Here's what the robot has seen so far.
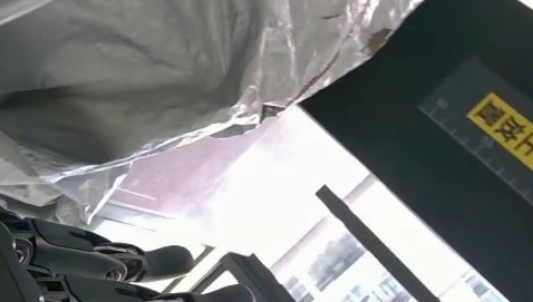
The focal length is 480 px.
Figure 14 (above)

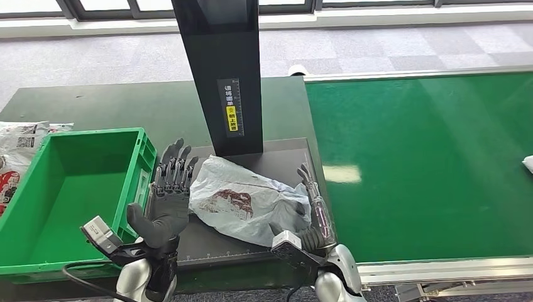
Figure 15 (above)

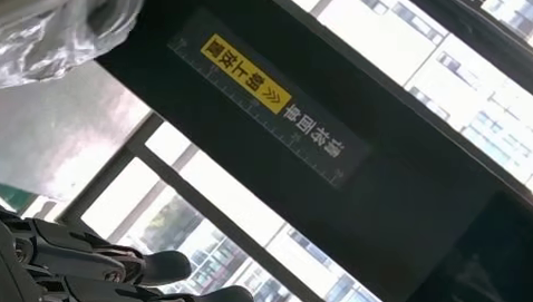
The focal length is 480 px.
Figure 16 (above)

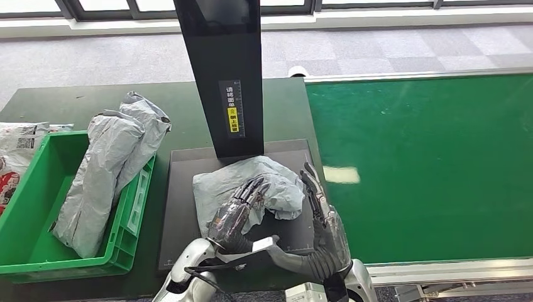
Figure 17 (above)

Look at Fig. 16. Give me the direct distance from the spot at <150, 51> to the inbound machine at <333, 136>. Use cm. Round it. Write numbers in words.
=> seventeen centimetres
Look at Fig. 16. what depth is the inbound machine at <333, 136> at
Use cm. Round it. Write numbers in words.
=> forty centimetres
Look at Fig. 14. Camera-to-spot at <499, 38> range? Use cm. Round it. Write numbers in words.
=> thirty-one centimetres
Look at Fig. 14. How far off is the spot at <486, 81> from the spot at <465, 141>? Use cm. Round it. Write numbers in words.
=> four centimetres
